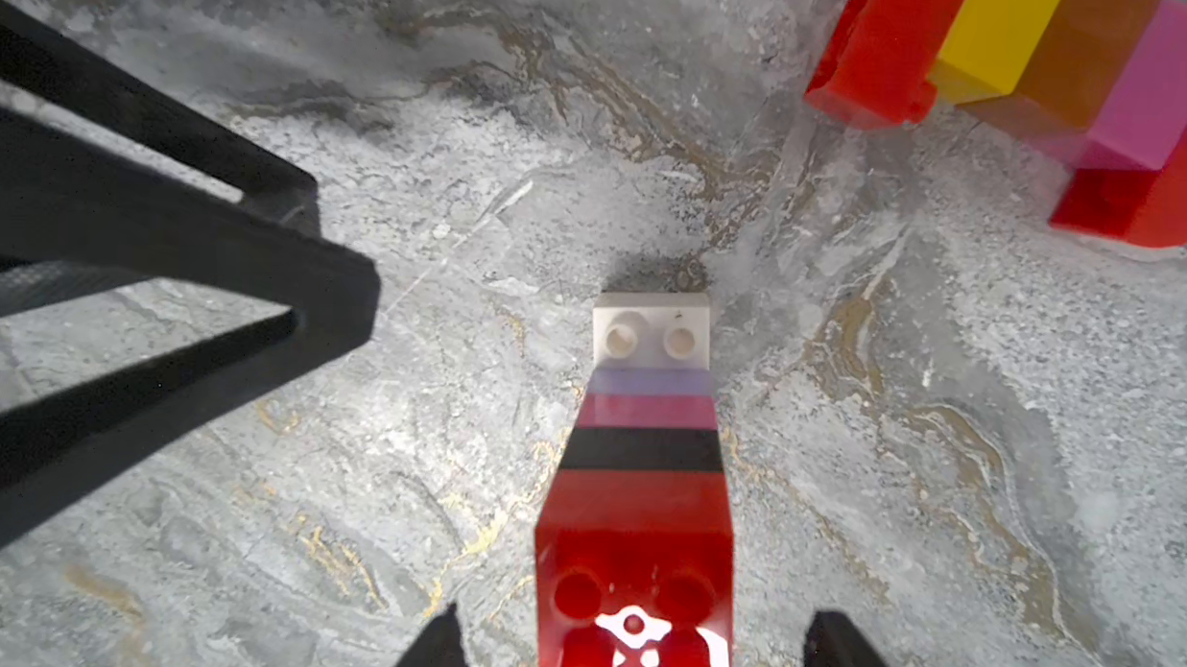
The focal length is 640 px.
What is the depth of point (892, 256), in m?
0.188
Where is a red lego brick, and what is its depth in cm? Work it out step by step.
Position in the image: (635, 532)
Endpoints: (538, 609), (732, 610)
Apparent size = sqrt((732 - 538)^2 + (610 - 609)^2) = 194 px
Real size: about 3.1 cm
Distance from the camera = focal length * real size / apparent size = 640 * 3.1 / 194 = 10.2 cm
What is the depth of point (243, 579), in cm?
21.4
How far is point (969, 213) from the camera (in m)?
0.185
